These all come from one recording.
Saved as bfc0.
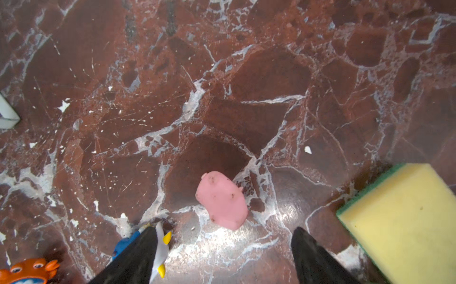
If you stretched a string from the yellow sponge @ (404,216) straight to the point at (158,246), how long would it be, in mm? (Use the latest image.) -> 193 mm.
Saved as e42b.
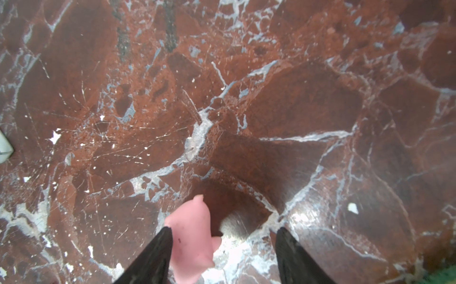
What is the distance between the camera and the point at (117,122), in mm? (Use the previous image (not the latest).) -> 159 mm.
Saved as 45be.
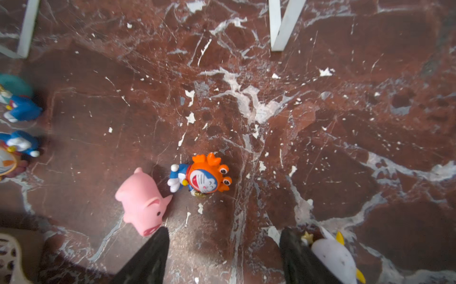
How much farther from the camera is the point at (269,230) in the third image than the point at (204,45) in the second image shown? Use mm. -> 22 mm.
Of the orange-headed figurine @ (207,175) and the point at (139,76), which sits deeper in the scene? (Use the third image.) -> The point at (139,76).
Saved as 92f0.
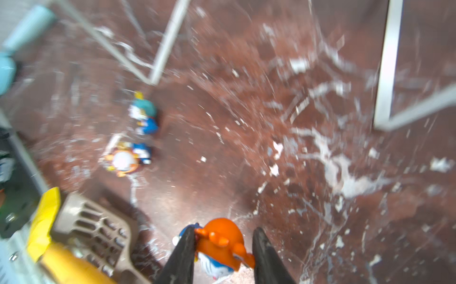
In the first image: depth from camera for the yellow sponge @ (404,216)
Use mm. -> 120 mm.
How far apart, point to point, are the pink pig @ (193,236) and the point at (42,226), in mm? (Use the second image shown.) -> 156 mm.
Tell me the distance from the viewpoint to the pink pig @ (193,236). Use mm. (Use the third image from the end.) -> 104 mm.
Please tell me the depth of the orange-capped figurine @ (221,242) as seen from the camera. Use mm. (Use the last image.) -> 83 mm.
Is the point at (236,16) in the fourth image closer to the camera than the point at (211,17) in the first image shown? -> No.
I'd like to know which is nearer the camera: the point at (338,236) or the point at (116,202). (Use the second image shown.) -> The point at (338,236).
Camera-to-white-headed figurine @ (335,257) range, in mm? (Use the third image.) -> 114 mm.
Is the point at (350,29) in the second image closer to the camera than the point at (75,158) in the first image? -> Yes.
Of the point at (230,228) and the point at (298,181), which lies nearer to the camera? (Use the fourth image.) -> The point at (230,228).
